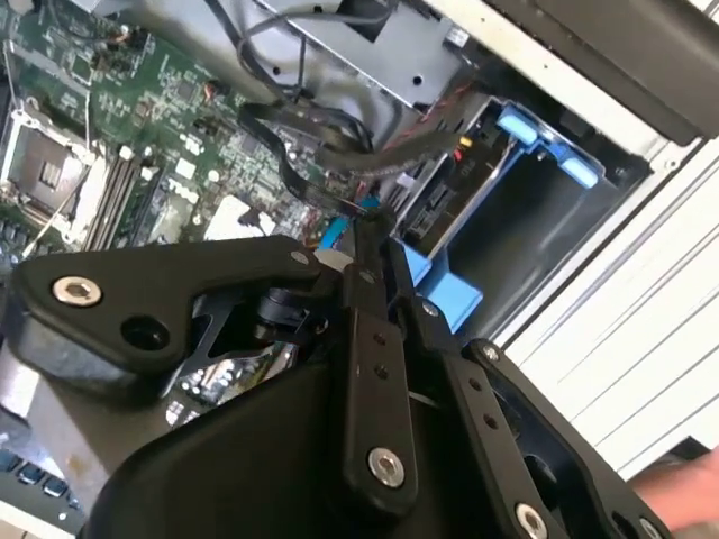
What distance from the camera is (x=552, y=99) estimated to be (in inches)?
7.03

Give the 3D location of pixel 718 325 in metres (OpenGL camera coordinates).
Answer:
(0.295, -0.047, -0.360)

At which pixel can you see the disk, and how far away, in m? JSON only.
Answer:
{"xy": [456, 208], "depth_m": 0.201}

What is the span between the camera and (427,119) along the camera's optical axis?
237 millimetres

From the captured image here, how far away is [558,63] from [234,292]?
14.0 cm

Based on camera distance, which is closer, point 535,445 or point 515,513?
point 515,513

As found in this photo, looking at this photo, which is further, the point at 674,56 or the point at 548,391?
the point at 548,391

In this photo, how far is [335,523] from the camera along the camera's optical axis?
6.2cm

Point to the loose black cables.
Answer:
(325,140)

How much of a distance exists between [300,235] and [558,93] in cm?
23.1

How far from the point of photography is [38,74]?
0.333 metres

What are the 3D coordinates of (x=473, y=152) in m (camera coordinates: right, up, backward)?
(0.048, 0.048, -0.185)

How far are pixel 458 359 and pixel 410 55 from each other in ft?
0.585

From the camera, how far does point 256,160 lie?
33.7cm

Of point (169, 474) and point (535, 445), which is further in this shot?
point (535, 445)

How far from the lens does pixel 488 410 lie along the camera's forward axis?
3.42 inches

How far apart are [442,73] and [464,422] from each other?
194 millimetres

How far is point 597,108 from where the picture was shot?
0.161 metres

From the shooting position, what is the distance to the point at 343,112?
0.314m
